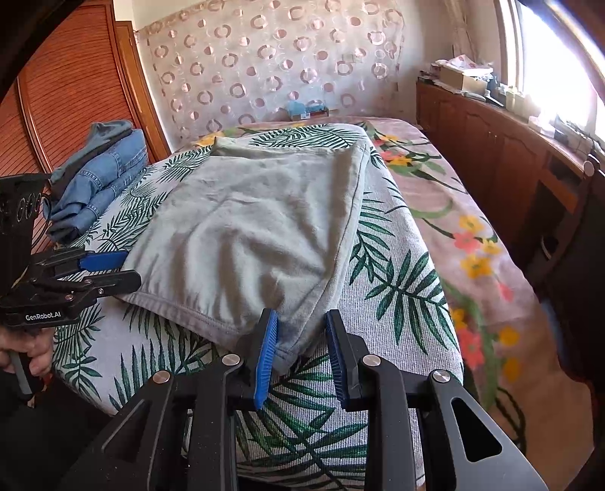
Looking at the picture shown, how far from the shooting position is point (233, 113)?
5.758 feet

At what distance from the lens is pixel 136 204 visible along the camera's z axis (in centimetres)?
29.8

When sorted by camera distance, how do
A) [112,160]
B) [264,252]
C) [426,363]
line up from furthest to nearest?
[112,160], [264,252], [426,363]

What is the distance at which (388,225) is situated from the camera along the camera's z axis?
0.178 metres

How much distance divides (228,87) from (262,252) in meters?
2.127

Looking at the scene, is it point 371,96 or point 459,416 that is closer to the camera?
point 459,416

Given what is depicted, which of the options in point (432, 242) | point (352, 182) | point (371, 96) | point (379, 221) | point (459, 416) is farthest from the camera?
point (371, 96)

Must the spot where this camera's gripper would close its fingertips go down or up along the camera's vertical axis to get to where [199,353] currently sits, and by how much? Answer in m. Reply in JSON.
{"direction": "down", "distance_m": 0.023}

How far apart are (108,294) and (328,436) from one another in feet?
0.575

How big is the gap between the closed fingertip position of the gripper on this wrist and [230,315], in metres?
0.043

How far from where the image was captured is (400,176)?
706mm

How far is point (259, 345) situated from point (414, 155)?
0.966 meters

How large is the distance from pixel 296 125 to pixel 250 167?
1.133 metres

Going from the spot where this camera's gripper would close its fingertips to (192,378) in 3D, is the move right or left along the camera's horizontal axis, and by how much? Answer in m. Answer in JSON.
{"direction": "left", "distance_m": 0.040}

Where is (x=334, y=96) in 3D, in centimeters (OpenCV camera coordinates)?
(28.7, -135.9, 160.3)

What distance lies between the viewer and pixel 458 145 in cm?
114.5

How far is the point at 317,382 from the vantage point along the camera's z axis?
10.9cm

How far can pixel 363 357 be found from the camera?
78 mm

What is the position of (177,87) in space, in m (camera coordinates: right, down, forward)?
(-1.137, -1.584, 1.508)

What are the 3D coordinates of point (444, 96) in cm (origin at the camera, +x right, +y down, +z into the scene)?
(100.2, -113.6, 110.6)

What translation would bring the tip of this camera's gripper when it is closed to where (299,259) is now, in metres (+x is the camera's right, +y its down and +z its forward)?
(-0.002, -0.036, 0.023)

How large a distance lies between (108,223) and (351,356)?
39.3cm

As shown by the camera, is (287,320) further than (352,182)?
No

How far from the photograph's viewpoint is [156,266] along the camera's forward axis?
0.166 metres

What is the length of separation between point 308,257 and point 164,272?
112mm

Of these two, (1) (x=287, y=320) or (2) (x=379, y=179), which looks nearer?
(1) (x=287, y=320)

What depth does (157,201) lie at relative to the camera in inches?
11.07
